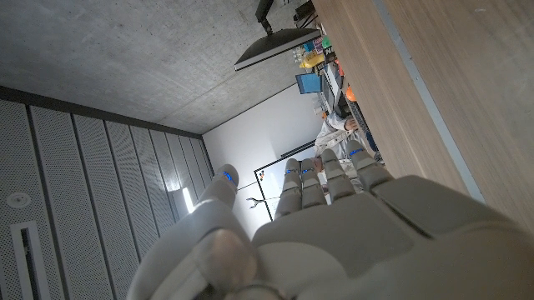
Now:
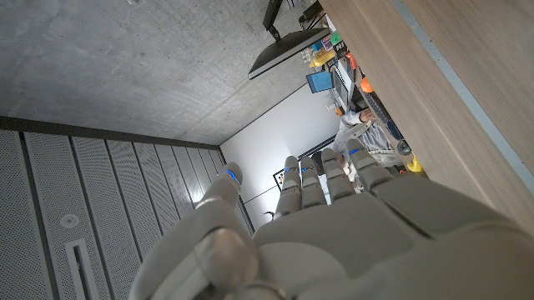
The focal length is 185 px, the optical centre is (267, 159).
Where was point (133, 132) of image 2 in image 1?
[105, 110]
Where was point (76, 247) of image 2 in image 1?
[24, 230]
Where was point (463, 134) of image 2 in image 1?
[431, 156]
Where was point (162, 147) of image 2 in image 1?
[138, 130]
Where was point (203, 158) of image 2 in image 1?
[182, 146]
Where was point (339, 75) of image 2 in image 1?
[327, 79]
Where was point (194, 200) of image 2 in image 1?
[169, 189]
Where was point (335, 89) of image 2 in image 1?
[322, 93]
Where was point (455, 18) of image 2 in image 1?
[435, 39]
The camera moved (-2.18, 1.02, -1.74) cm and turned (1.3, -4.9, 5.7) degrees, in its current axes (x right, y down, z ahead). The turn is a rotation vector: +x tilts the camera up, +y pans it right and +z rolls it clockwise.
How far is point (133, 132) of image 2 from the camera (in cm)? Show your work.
Same point in image 1: (105, 110)
Lens distortion: small
Corrected for the turn = (105, 110) rotated by (-1.3, 4.9, -5.7) degrees = (128, 132)
Shift in x = 128 − 133 = -5 px, too small to triangulate
Estimated depth ≈ 162.7 cm
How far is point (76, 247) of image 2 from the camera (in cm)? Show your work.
Same point in image 1: (24, 230)
Lens distortion: small, but non-square pixels can throw off triangulation
Estimated depth ≈ 98.8 cm
